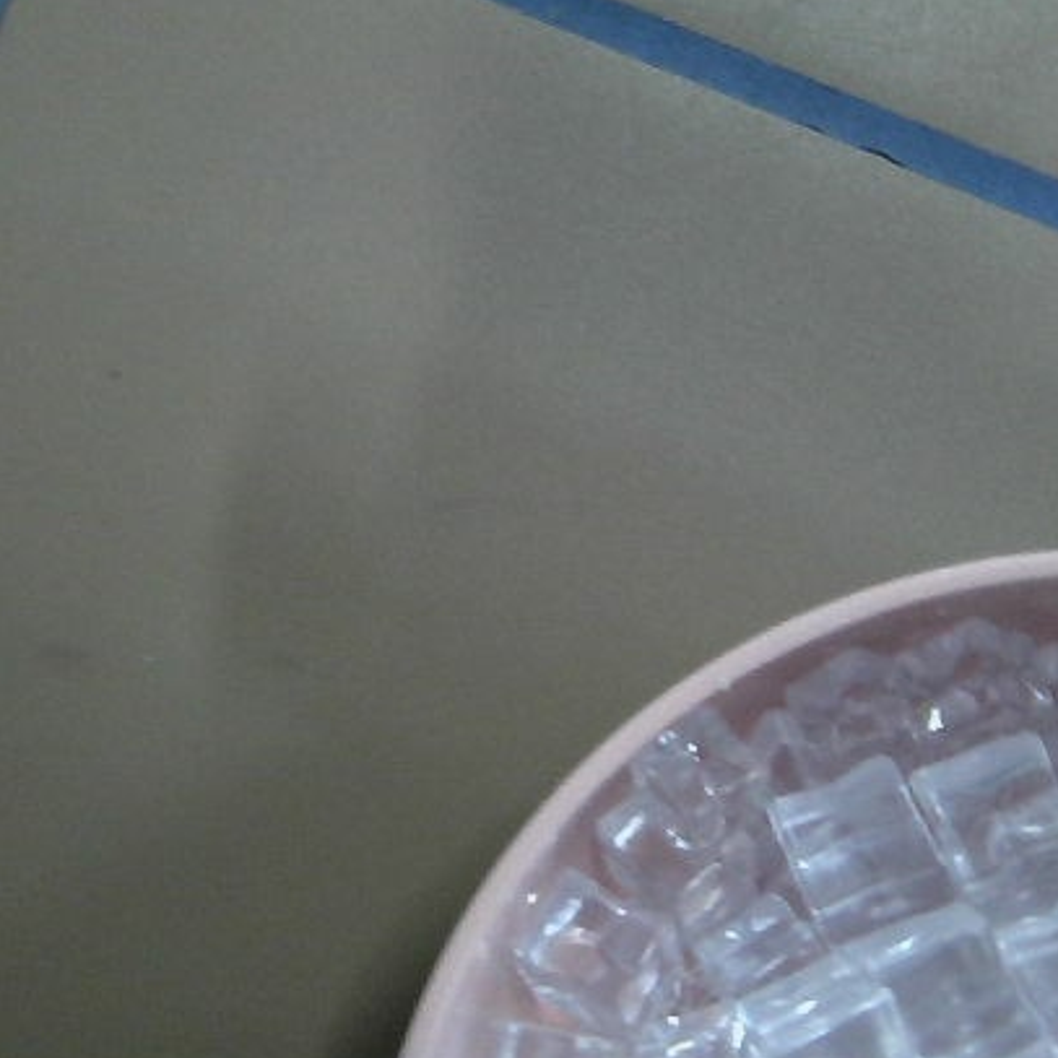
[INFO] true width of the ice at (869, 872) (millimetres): 23
